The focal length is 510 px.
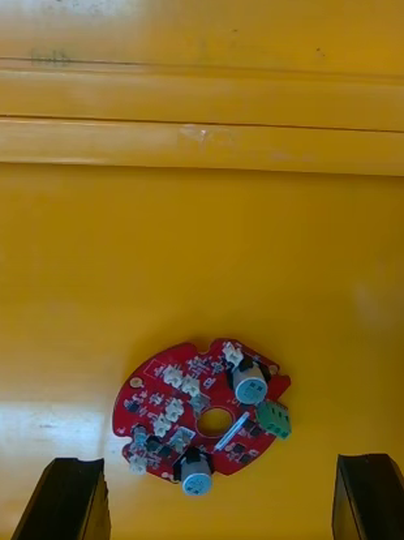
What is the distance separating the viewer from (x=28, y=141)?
0.172 meters

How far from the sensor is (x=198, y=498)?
306 mm

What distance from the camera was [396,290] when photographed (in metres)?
0.259

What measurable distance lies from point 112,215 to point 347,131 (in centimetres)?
12.2

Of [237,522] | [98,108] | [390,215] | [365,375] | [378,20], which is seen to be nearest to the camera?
[98,108]

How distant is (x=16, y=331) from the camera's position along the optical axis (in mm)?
269

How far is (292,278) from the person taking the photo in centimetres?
25.7

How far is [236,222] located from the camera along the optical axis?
0.247 meters

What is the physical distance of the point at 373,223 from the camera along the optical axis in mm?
247

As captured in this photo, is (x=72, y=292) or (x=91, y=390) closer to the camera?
(x=72, y=292)

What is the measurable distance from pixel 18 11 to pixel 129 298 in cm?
14.0

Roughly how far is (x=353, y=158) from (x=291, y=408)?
160 mm

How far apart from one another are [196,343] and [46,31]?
0.164 meters

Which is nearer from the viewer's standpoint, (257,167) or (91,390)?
(257,167)

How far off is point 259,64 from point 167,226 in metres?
0.086

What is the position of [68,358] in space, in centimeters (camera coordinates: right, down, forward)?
(-6.9, 4.5, 27.4)

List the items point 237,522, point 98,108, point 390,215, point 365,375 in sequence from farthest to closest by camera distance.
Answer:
point 237,522
point 365,375
point 390,215
point 98,108

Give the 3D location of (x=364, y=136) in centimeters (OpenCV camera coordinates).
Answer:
(5.6, -4.6, 17.0)

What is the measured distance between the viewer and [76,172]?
0.239m

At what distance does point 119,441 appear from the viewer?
29.1cm

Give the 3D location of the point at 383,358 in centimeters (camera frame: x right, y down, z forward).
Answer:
(9.7, 4.7, 27.3)
